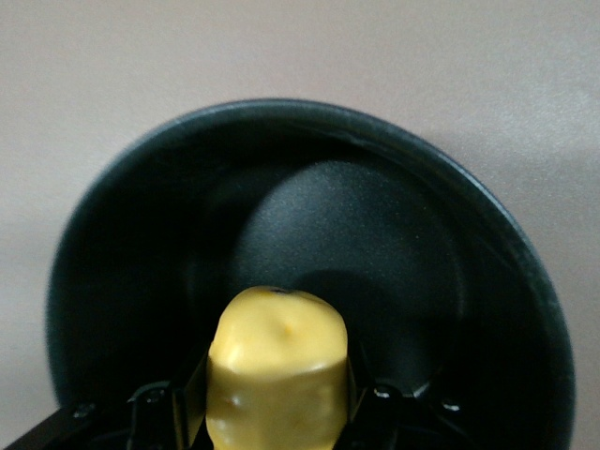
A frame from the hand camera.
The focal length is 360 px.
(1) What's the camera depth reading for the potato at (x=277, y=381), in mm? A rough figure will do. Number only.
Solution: 132
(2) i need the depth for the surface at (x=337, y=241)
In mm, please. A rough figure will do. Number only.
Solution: 188
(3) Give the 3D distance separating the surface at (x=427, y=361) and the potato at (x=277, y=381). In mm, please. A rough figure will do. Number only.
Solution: 93
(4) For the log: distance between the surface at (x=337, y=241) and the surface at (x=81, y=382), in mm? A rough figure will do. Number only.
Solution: 127
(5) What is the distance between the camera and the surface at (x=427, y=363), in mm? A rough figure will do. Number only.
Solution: 186
